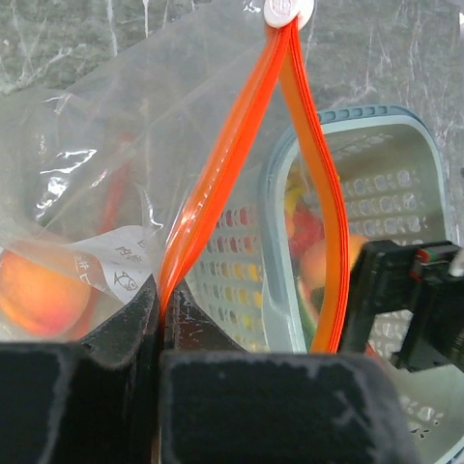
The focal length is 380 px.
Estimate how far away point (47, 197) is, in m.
0.343
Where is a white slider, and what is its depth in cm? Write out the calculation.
Location: (278, 16)
Edges: (264, 14), (312, 14)
Apparent size = 312 - 264 = 48 px
Physical size ≈ 1.7 cm
Depth = focal length · physical size / apparent size = 380 · 1.7 / 48 = 13.5 cm
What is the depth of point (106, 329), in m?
0.087
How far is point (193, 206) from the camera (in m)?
0.121
